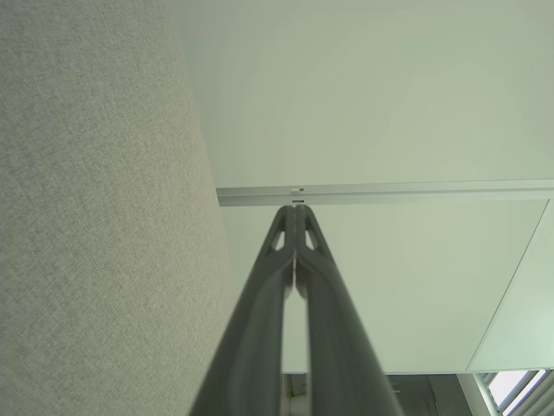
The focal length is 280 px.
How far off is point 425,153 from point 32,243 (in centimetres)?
76.0

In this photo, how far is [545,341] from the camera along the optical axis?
1.031 m

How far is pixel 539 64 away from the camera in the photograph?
1.786ft

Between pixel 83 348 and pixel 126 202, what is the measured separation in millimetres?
104

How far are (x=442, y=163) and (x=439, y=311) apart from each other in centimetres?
61.6

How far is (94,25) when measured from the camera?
0.188m

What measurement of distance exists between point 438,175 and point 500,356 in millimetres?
926

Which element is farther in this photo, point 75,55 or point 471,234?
point 471,234

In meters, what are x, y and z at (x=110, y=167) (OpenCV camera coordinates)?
(-0.122, -0.030, 0.206)

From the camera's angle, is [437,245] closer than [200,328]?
No

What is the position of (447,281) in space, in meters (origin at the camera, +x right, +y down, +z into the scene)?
(0.583, 0.250, 0.944)

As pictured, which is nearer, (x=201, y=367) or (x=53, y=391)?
(x=53, y=391)

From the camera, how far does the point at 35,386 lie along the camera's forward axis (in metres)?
0.152

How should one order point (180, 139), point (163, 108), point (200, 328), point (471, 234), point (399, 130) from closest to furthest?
1. point (163, 108)
2. point (180, 139)
3. point (200, 328)
4. point (399, 130)
5. point (471, 234)

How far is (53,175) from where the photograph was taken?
0.528 ft

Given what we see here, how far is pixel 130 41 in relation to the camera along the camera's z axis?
22.7 centimetres

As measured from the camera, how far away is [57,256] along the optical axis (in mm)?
165

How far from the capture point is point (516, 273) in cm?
88.5

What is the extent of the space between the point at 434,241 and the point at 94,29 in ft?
3.077

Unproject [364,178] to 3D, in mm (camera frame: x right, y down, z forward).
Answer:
(238, -82, 757)

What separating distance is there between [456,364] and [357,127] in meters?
1.129

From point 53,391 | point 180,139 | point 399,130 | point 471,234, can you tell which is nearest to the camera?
point 53,391

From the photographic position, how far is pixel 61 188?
167mm
